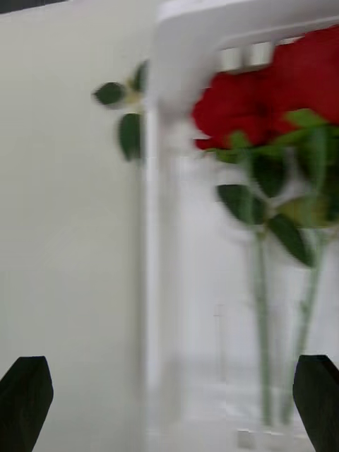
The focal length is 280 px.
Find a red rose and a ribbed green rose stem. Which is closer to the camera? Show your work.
Red rose: at (227, 104), depth ~ 22.8 cm
Ribbed green rose stem: at (259, 273), depth ~ 26.6 cm
Comparison: 22.8 < 26.6
Closer: red rose
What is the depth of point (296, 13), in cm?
19.7
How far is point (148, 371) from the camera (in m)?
0.25
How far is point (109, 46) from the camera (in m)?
0.35
